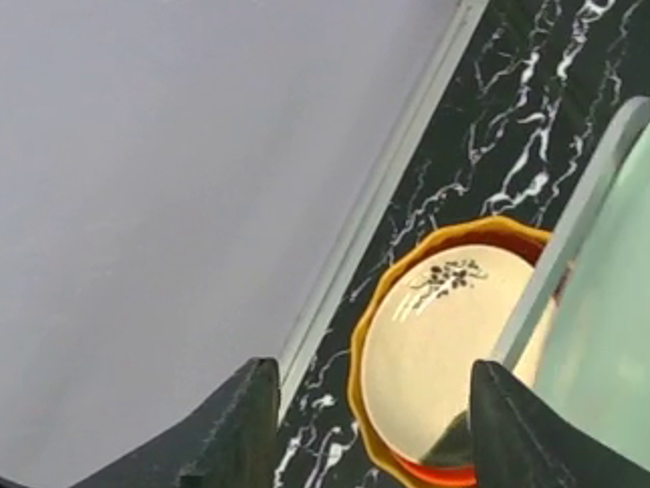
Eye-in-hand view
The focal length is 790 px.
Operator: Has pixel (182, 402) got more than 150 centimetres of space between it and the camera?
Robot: no
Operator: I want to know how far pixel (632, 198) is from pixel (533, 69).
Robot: Close to 41.5 centimetres.
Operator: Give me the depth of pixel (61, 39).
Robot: 59.2 centimetres, roughly.
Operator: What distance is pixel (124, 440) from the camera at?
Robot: 70.8 centimetres, roughly.
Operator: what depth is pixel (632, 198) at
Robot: That's 27.9 centimetres.
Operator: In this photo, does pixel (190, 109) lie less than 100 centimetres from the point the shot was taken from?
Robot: yes
